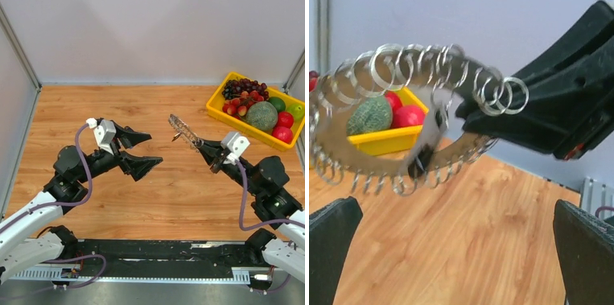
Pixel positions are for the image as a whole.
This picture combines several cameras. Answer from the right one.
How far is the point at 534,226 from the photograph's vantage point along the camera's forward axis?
25.33 inches

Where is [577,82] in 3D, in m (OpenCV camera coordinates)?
(0.078, -0.047, 0.237)

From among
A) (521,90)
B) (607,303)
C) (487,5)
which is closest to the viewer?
(607,303)

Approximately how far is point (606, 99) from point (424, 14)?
62.1cm

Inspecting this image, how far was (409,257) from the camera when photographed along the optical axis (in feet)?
1.711

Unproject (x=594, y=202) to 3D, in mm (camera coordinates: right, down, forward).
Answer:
(283, 107, 743)

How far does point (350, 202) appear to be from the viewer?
14.5cm

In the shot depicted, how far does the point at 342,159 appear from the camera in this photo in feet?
0.705

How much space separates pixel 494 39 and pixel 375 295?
0.550 meters

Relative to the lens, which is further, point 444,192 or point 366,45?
point 366,45

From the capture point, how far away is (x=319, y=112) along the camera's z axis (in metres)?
0.194

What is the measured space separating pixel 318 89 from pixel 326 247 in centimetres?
10.6

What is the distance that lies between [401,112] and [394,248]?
0.304 metres

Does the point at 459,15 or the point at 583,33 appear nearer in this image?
the point at 583,33

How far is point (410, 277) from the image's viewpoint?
496 millimetres

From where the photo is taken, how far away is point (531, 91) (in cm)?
23.7

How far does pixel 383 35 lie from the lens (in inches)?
32.70
